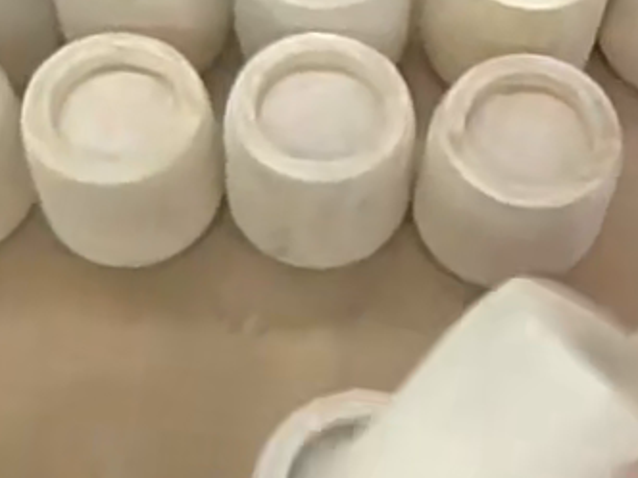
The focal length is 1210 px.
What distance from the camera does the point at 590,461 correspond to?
41.1cm

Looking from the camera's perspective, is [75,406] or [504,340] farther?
[75,406]

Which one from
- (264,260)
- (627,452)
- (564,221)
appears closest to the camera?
(627,452)

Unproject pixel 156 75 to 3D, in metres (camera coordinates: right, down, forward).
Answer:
(-0.112, -0.113, 0.835)

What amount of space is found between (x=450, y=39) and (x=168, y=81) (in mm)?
204

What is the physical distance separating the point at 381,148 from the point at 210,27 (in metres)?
0.18

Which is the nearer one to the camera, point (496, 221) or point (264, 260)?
point (496, 221)

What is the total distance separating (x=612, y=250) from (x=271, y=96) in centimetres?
30.7

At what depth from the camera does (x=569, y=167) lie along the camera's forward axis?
794mm

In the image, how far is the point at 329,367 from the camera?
0.85 metres

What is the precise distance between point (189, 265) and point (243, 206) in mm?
72

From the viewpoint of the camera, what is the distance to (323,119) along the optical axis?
32.19 inches

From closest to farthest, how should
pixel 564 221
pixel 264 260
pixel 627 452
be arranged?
pixel 627 452 → pixel 564 221 → pixel 264 260

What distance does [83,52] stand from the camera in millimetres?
820

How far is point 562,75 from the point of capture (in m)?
0.82

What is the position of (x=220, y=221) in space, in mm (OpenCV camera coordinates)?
(-73, -13, 898)

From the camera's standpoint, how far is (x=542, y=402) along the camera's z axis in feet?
1.38

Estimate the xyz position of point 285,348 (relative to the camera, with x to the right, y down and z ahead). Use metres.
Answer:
(-0.024, 0.077, 0.861)

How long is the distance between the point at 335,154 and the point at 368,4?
0.439 ft

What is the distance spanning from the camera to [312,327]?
866 mm

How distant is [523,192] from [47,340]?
0.35 meters

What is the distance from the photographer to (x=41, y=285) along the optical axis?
874 mm
